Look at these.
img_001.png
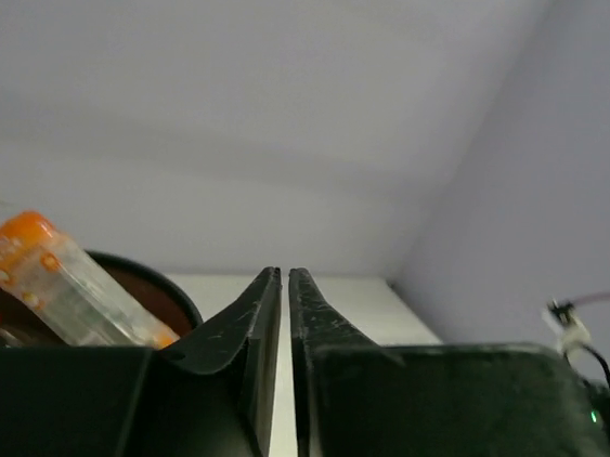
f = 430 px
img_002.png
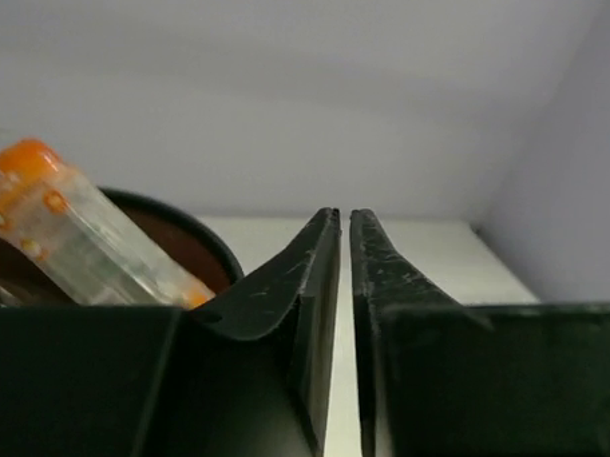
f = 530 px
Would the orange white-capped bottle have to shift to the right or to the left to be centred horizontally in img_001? Right.
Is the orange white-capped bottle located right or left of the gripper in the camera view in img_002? Left.
